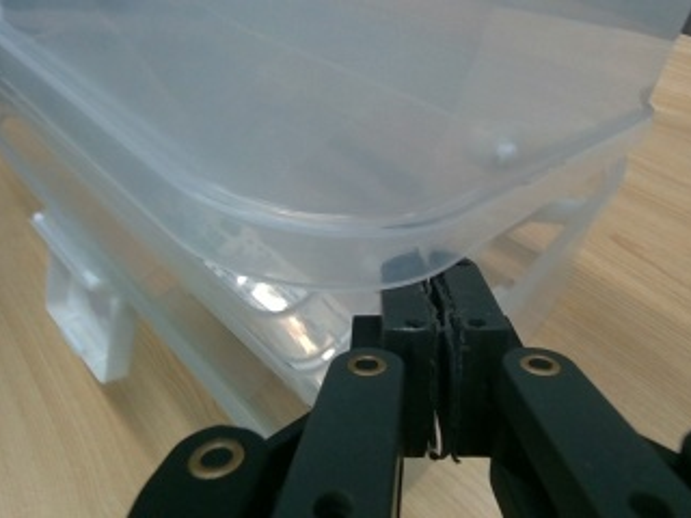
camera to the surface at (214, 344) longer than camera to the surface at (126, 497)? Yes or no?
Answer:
yes
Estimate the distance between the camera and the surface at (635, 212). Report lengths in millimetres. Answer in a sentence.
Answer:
The distance from the camera to the surface at (635, 212) is 285 mm.
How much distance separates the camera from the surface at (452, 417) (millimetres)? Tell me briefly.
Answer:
The depth of the surface at (452, 417) is 80 mm.
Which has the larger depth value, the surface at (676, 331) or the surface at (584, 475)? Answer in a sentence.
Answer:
Of the surface at (676, 331) and the surface at (584, 475), the one sitting further away is the surface at (676, 331).
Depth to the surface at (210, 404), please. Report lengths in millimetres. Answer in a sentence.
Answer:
The z-distance from the camera to the surface at (210, 404) is 259 mm.
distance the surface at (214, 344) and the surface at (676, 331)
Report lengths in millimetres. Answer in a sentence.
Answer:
The real-world distance between the surface at (214, 344) and the surface at (676, 331) is approximately 256 mm.
